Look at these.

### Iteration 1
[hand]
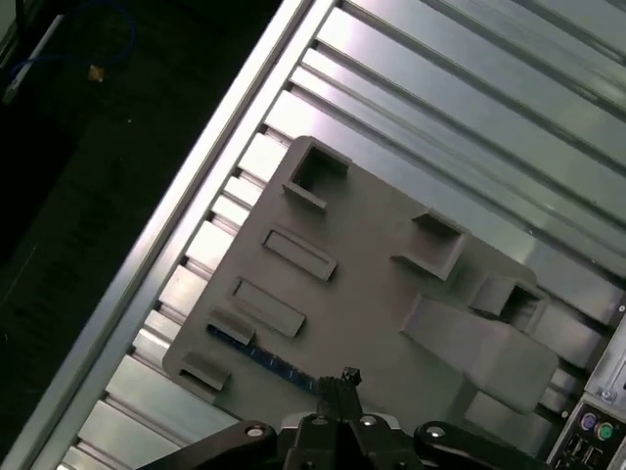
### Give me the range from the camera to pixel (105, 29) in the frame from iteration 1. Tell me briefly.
Roughly 113.6 cm.


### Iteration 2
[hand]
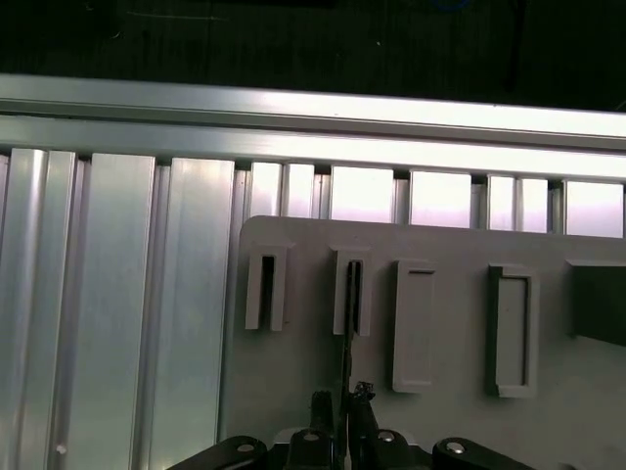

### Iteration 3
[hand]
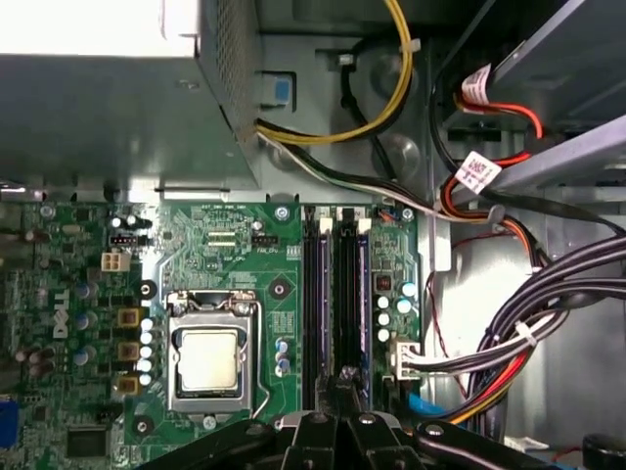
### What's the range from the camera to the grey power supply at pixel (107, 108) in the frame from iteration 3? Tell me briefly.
Depth: 11.0 cm.

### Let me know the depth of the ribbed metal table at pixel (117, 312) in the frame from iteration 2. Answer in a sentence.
I'd estimate 18.6 cm.

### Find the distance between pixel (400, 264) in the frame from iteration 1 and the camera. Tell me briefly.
29.4 cm.

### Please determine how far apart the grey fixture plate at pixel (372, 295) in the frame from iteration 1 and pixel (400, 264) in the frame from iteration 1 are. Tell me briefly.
Straight line: 3.1 cm.

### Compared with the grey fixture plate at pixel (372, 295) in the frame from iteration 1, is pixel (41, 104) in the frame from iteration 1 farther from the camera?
Yes

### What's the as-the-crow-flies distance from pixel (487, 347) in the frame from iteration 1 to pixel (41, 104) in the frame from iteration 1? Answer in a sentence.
It comes to 136.9 cm.

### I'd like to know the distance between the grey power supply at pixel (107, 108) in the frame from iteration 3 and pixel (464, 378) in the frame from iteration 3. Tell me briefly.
Estimated: 20.4 cm.

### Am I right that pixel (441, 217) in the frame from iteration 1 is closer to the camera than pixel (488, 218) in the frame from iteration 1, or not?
Yes

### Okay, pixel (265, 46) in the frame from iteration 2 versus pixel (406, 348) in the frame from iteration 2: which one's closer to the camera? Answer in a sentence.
Pixel (406, 348) in the frame from iteration 2 is the nearer one.

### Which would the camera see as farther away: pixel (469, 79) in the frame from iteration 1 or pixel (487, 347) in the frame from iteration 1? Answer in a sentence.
I think pixel (469, 79) in the frame from iteration 1.

